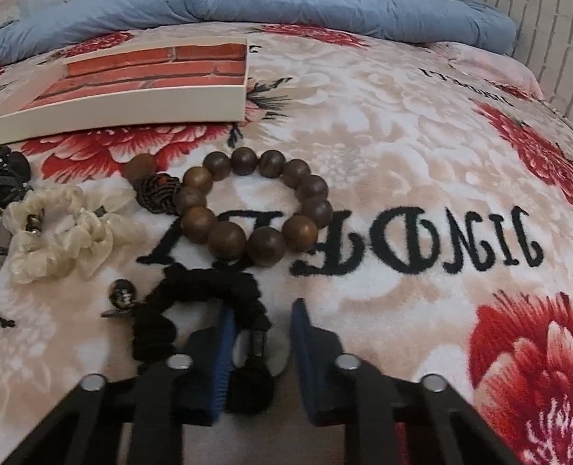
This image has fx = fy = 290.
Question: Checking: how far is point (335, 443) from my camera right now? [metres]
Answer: 0.086 m.

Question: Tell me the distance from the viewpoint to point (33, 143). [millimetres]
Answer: 206 mm.

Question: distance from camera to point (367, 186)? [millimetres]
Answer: 193 mm.

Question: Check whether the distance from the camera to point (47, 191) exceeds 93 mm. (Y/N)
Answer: Y.

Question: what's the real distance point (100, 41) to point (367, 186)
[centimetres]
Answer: 78.4 cm.

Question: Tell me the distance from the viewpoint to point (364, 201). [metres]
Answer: 0.183 m.

